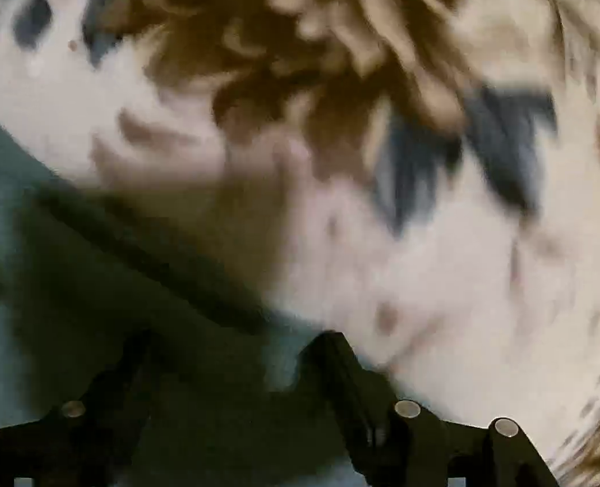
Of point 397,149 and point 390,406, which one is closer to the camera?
point 390,406

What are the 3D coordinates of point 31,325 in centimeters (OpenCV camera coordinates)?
(-9.4, 3.0, 9.7)

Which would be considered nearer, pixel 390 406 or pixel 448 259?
pixel 390 406

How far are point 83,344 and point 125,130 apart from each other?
0.074 meters

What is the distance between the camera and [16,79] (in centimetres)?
9.3

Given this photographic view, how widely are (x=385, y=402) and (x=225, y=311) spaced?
0.180 ft

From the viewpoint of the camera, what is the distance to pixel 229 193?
10.3cm

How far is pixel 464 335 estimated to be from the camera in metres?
0.114

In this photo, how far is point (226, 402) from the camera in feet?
0.349

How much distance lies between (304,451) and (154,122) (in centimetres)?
12.3

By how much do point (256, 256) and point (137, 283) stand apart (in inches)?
1.53

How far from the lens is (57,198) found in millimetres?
97

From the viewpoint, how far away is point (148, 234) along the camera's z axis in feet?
0.332

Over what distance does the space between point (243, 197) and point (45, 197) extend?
69 millimetres

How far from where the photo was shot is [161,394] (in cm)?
10.4

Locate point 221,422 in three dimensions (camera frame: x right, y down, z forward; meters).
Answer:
(-0.025, 0.061, 0.106)

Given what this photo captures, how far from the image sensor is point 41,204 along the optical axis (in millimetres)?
96

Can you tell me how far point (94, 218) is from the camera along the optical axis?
3.89 inches

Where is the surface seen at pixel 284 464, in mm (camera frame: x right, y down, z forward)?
(-3, 80, 109)

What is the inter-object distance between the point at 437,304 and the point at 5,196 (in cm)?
15.8
